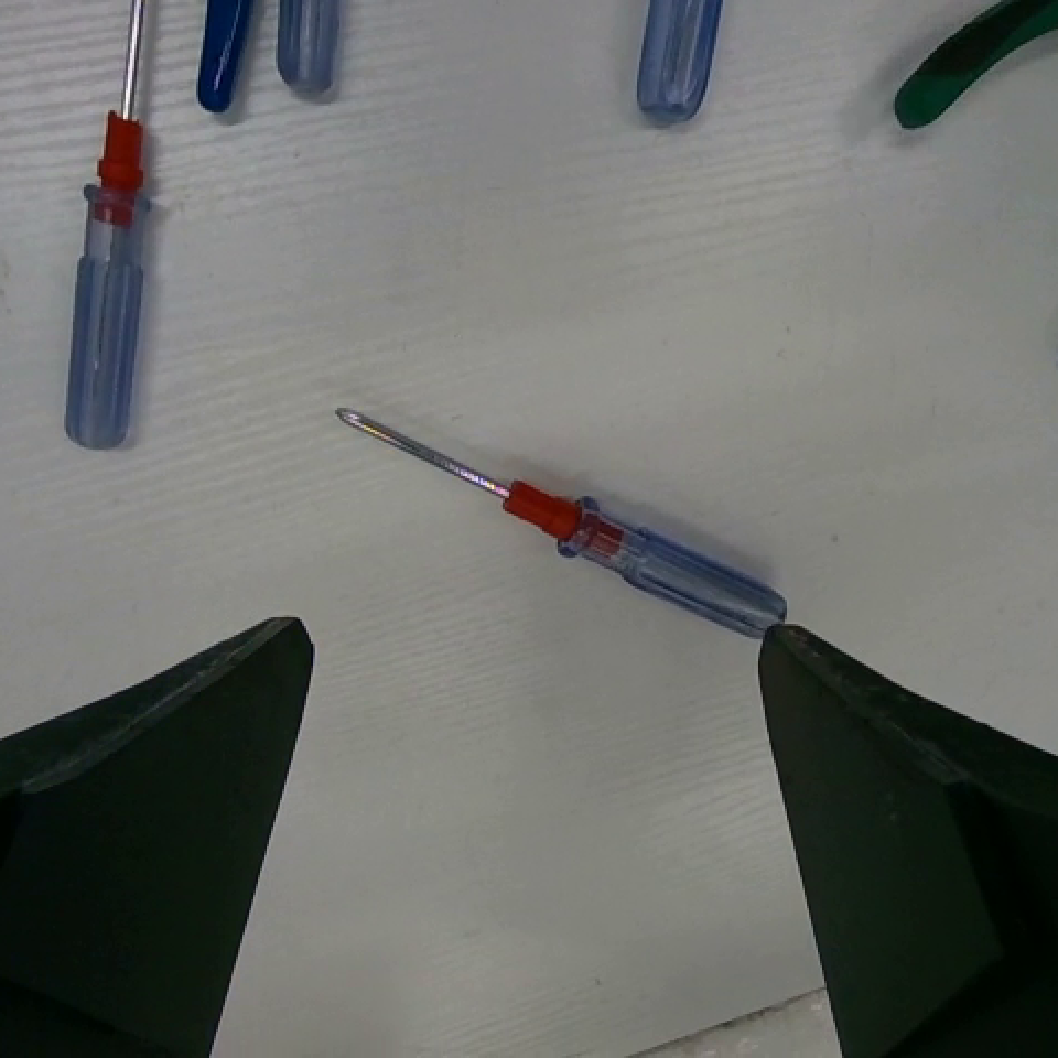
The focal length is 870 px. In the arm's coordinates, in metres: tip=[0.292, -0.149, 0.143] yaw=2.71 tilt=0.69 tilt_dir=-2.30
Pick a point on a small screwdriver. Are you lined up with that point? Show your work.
Small screwdriver: pixel (631, 563)
Where the gripper would land if lowered vertically: (456, 505)
Gap right in the picture ≈ 0.052 m
Gap up in the picture ≈ -0.018 m
Picture right, in the arm's axes = (cos(yaw), sin(yaw)) = (cos(2.71), sin(2.71)) = (-0.908, 0.418)
Picture up, in the arm's axes = (-sin(yaw), cos(yaw)) = (-0.418, -0.908)
Move = gap right × picture right + gap up × picture up = 0.052 × (-0.908, 0.418) + (-0.018) × (-0.418, -0.908) = (-0.040, 0.038) m
Target = tip + move = (0.292, -0.149) + (-0.040, 0.038) = (0.252, -0.111) m
Distance to move = √((-0.040)² + 0.038²) = 0.055 m
Lined up (within 0.02 m)? 0.055 ≥ 0.02, so no
